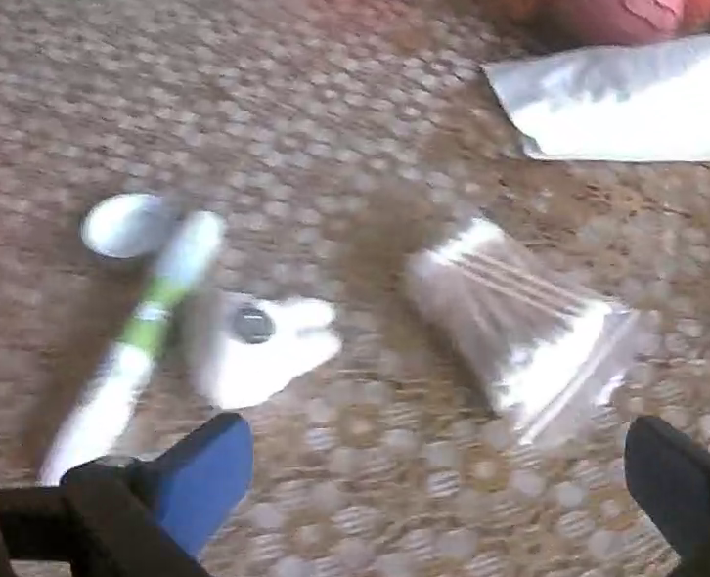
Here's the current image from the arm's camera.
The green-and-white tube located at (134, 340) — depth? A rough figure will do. 28 cm.
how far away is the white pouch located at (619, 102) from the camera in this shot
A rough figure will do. 36 cm.
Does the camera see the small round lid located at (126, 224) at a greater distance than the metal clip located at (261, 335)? Yes.
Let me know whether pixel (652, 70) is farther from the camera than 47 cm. No.
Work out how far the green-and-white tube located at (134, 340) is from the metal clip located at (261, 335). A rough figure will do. 5 cm.
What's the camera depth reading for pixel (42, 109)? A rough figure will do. 41 cm.
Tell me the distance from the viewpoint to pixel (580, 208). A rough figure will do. 34 cm.
